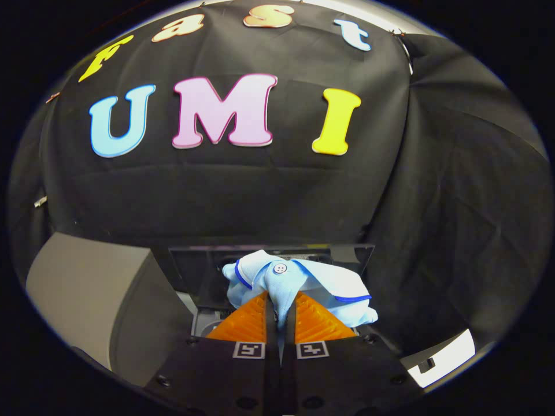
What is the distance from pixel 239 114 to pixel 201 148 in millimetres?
185

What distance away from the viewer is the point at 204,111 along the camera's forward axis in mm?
527

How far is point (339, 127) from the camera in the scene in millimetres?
627

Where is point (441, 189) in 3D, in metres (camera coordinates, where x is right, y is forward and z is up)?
(0.620, 0.516, 0.092)

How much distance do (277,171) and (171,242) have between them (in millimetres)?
587

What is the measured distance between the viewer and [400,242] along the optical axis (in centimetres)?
71.4

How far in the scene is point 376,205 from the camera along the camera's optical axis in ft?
2.755

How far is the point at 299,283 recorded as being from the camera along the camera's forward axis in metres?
0.131

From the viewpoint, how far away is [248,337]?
7.3 cm

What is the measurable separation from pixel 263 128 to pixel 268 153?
10.4cm

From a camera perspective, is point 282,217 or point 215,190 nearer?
point 215,190

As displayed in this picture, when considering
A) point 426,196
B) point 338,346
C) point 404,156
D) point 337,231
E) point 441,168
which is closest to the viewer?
point 338,346

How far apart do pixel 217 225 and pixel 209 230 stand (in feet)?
0.151

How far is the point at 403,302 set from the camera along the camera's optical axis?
63.9cm

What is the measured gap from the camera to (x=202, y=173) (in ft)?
2.097

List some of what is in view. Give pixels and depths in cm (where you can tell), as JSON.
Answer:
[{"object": "washing machine", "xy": [192, 271], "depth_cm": 30.7}, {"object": "grey slanted panel", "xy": [94, 289]}, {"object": "light blue garment", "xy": [308, 283]}]

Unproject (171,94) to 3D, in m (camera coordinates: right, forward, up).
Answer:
(-0.367, 0.461, 0.456)

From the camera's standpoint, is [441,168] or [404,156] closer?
[441,168]
